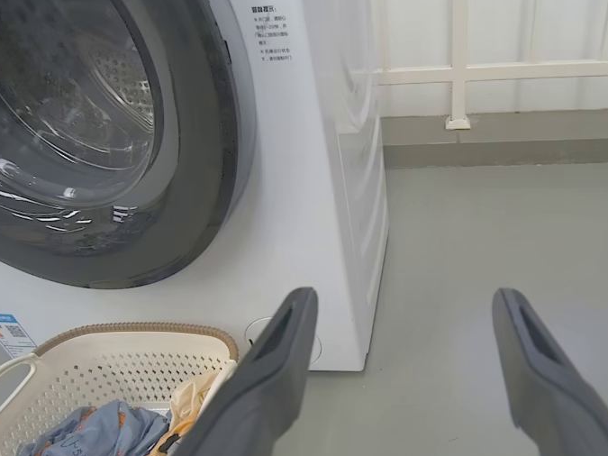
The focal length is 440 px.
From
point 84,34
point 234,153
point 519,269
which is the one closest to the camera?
point 234,153

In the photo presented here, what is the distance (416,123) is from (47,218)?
99.0 cm

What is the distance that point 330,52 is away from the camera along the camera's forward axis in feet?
1.520

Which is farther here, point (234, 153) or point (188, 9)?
point (234, 153)

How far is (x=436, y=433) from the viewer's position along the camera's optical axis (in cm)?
53.3

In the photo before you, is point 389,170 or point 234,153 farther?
point 389,170

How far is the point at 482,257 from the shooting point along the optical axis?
2.662 feet

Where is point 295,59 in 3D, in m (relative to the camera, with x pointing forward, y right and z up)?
(0.399, -0.007, 0.147)

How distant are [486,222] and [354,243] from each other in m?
0.476

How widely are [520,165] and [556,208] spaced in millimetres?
230

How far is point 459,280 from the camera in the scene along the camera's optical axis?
768 mm

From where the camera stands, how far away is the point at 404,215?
3.229 ft

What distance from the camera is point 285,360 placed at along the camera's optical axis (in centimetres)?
8.1

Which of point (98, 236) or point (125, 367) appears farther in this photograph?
point (125, 367)

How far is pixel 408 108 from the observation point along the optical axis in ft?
4.281

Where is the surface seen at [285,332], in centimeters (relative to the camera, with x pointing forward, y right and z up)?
(8.7, -0.3, -1.9)

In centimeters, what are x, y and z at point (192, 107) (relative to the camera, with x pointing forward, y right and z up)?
(40.6, -9.3, 10.3)

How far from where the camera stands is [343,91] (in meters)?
0.521

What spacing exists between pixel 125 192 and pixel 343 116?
24.6 centimetres

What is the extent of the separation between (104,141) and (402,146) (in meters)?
0.808

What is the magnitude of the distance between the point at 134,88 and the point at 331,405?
444 millimetres

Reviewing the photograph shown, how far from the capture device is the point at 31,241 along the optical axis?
564 millimetres

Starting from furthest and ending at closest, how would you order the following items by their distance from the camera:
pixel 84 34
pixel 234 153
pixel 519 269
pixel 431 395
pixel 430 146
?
1. pixel 430 146
2. pixel 519 269
3. pixel 431 395
4. pixel 84 34
5. pixel 234 153
